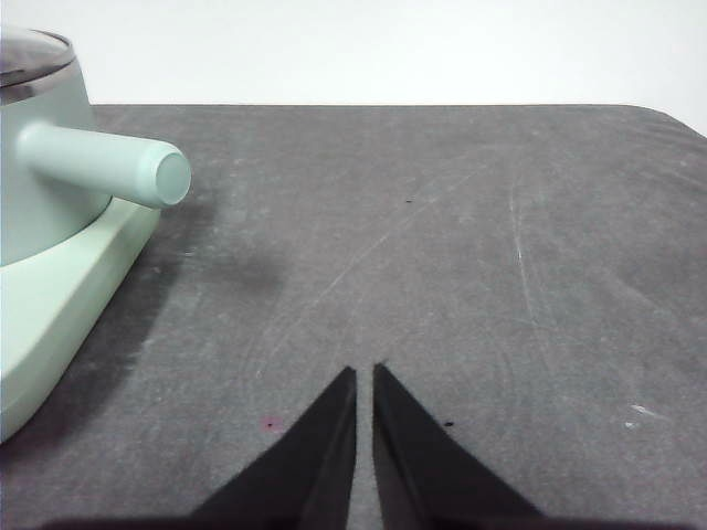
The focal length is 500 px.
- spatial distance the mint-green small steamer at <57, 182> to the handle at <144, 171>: 79 millimetres
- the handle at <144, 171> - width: 27 millimetres
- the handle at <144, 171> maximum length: 87 millimetres
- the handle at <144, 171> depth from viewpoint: 224 millimetres
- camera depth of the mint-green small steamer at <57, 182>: 268 millimetres
